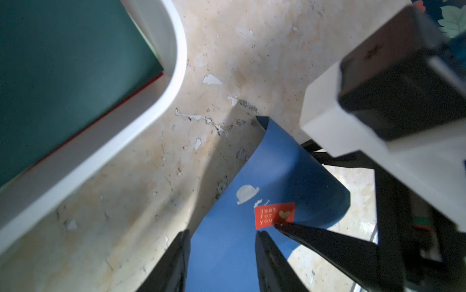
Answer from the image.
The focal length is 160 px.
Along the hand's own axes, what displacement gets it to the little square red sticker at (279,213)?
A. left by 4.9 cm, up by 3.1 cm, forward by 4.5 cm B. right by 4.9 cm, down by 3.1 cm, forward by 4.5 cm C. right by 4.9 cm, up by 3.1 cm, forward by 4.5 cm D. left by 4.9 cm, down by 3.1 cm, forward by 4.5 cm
B.
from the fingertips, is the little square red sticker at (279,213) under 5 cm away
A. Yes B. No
B.
